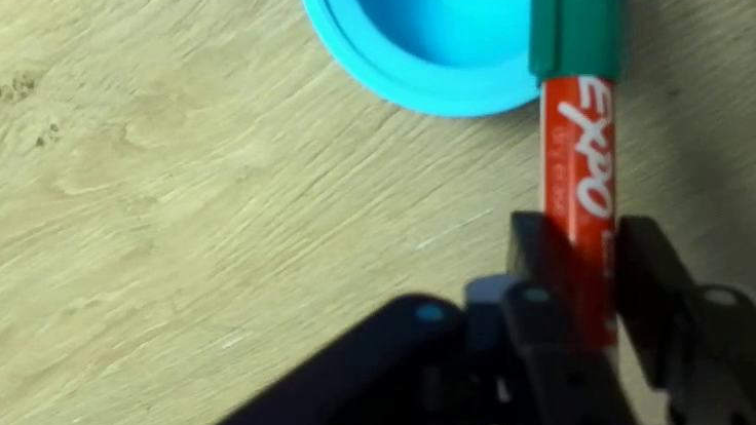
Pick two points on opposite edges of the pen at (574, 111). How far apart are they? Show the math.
True size ~ 1.6 cm
Opposite edges: (541, 111), (613, 111)
Size in the image = 613 - 541 = 72 px
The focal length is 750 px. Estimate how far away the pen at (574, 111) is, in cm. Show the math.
Depth = focal length * true size / size in the image = 750 * 1.6 / 72 = 16.7 cm
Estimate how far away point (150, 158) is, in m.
0.356
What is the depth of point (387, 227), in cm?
34.5
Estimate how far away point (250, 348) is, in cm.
38.7
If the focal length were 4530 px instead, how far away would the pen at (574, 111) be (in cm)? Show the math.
Depth = focal length * true size / size in the image = 4530 * 1.6 / 72 = 100.7 cm
